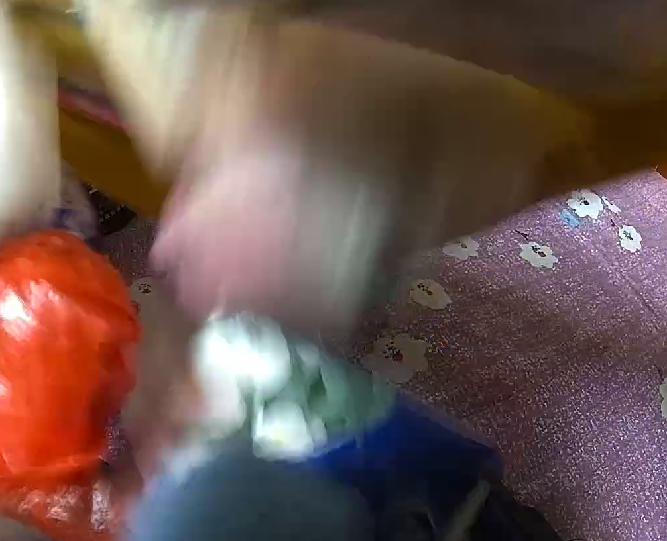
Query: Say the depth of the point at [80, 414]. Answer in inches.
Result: 2.8 in.
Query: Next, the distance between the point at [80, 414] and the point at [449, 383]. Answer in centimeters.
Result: 11.2 cm.
